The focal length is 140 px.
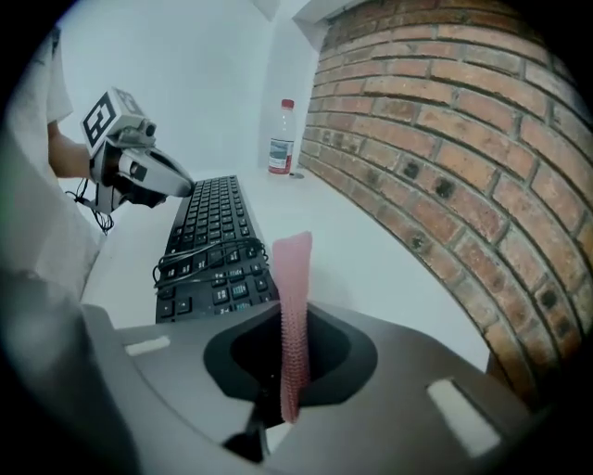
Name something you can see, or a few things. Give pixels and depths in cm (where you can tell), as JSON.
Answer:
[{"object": "cloth", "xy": [295, 305]}, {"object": "keyboard", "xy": [212, 236], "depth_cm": 17.2}]

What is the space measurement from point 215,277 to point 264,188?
29.2cm

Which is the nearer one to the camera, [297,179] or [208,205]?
[208,205]

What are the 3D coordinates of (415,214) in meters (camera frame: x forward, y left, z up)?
(0.242, -0.248, 0.036)

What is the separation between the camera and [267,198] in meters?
0.33

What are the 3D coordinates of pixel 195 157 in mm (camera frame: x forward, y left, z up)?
(484, 445, 325)

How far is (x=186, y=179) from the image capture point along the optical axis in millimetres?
155

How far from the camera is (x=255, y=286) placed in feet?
0.43

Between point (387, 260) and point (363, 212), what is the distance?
0.543 feet

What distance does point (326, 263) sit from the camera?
20.6 centimetres

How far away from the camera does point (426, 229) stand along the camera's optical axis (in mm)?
223

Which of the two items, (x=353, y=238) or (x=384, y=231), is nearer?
(x=353, y=238)

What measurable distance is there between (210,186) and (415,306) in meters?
0.46

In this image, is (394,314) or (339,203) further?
(339,203)

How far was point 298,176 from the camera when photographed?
0.49m

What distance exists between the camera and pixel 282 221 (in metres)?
0.27

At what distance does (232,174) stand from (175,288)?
41.1 centimetres

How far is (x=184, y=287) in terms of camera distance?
0.12 metres
